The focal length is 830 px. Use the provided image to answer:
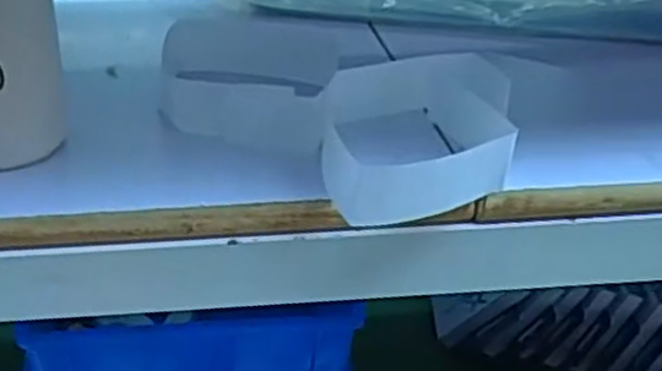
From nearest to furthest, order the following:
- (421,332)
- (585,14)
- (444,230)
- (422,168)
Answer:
(422,168) → (444,230) → (585,14) → (421,332)

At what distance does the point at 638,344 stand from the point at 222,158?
34.3 centimetres

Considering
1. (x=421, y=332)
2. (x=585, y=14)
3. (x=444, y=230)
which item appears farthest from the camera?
(x=421, y=332)

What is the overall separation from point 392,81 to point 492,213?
8.9 cm

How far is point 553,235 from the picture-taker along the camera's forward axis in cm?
40.0

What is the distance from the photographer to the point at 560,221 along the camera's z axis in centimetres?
39.8

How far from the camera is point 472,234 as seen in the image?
39.2cm

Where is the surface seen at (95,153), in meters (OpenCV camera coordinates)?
(-0.114, -0.016, 0.395)

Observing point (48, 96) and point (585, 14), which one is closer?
point (48, 96)

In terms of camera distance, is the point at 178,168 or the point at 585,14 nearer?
the point at 178,168

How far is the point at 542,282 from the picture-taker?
1.341 ft

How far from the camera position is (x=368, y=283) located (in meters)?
0.39

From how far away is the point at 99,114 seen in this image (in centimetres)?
42.1

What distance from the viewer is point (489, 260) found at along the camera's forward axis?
0.40 m

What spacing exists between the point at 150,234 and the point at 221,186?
0.05 meters

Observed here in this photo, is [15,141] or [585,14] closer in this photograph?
[15,141]

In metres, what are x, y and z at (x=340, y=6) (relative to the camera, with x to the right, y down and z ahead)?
(0.004, -0.112, 0.550)

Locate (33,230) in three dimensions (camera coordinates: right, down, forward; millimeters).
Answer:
(-127, 19, 345)

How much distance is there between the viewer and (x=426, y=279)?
15.61 inches

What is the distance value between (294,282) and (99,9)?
25.7 centimetres

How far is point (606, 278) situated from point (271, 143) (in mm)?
172

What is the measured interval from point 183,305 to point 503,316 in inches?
11.76

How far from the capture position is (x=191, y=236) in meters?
0.36
